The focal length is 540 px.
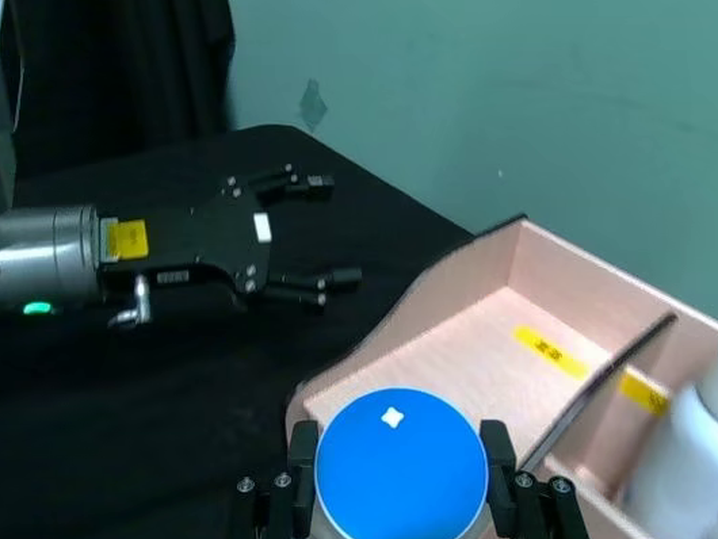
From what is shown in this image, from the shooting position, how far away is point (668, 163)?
1.294 feet

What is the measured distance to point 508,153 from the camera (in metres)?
0.514

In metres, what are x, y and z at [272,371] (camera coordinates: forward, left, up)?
(0.417, 0.067, -0.080)

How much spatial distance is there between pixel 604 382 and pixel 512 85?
326 mm

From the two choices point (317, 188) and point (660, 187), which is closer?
point (317, 188)

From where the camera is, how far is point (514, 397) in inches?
11.61

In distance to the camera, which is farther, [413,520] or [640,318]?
[640,318]

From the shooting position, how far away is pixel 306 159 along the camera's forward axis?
723mm

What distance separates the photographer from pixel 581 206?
0.468 m

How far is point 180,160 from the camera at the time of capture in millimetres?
709

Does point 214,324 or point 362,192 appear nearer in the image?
point 214,324

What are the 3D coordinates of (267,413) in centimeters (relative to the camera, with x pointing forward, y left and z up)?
(38.4, 6.5, -10.4)

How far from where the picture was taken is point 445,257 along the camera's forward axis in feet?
1.018

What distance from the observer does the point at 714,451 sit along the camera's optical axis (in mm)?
183

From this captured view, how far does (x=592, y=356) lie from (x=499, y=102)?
0.916ft

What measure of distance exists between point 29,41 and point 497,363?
83.9 centimetres

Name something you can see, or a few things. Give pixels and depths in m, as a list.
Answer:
- jar (403, 478): 0.141 m
- box (487, 314): 0.351 m

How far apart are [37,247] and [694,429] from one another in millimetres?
316
